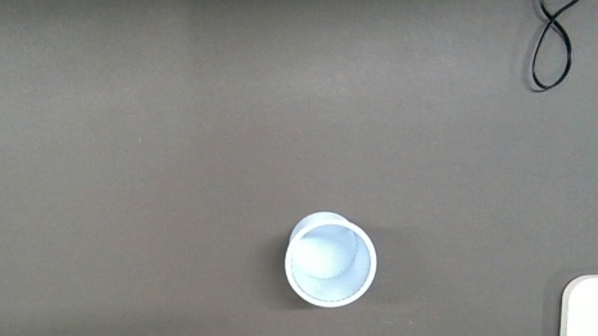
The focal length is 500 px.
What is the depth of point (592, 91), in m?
0.55
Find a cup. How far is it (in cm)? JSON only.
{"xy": [331, 260], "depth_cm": 58.5}
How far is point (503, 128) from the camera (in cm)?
55.7
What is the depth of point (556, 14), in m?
0.53
